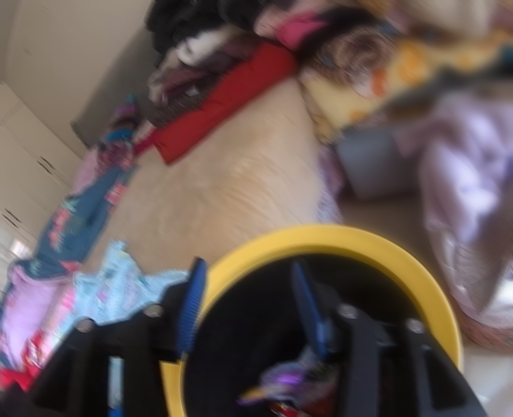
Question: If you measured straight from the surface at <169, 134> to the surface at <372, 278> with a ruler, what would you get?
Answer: 66.6 cm

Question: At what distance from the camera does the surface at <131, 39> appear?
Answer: 111.0 cm

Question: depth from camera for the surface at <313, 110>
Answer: 59.0 cm

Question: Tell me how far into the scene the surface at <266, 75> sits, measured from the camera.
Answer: 56.1 cm

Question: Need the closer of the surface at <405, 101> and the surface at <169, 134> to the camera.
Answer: the surface at <405, 101>

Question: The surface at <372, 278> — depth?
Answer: 17.4 cm

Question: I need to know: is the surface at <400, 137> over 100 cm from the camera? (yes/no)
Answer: no

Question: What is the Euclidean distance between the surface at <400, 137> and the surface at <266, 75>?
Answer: 37.6 cm

